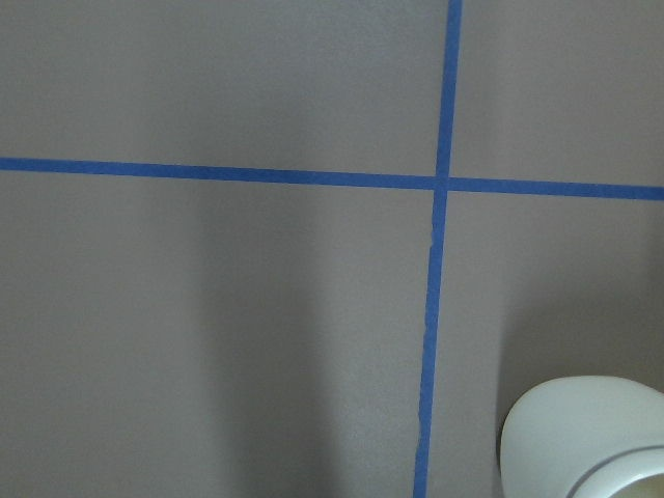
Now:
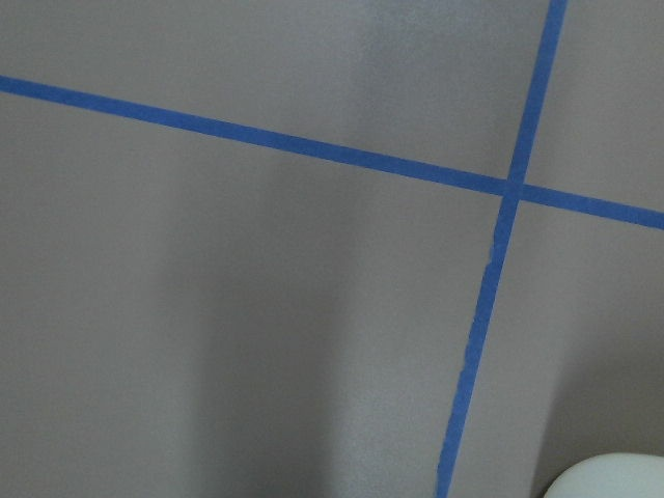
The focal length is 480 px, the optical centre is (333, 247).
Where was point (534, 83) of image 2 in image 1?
[444, 95]
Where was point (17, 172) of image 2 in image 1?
[41, 233]
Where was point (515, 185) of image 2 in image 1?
[442, 179]
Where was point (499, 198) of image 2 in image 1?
[431, 192]
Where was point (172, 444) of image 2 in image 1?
[204, 431]
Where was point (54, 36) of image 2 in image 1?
[52, 118]
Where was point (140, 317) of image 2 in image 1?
[161, 334]
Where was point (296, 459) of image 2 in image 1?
[305, 426]
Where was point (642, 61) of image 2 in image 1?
[527, 63]
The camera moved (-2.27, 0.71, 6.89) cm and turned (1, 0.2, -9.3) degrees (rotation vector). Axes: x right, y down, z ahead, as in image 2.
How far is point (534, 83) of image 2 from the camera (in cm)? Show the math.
Same point in image 1: (444, 95)
Lens distortion: small
Corrected for the turn = (444, 95) rotated by (-1, -0.2, 9.3) degrees = (464, 124)
Disparity in x = 464 - 534 = -70 px
Pixels from centre = 464 - 333 = 131 px
Depth = (focal length × move right - pixels from centre × move ahead) / disparity = (480 × (-2.27) - 131 × 6.89) / (-70) = (-1089.6 - 902.59) / (-70) = -1992.19 / (-70) = 28.5 cm
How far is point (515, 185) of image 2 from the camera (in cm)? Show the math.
Same point in image 1: (442, 179)
Lens distortion: small
Corrected for the turn = (442, 179) rotated by (-1, -0.2, 9.3) degrees = (449, 206)
Disparity in x = 449 - 515 = -66 px
Pixels from centre = 449 - 333 = 116 px
Depth = (focal length × move right - pixels from centre × move ahead) / disparity = (480 × (-2.27) - 116 × 6.89) / (-66) = (-1089.6 - 799.24) / (-66) = -1888.84 / (-66) = 28.6 cm
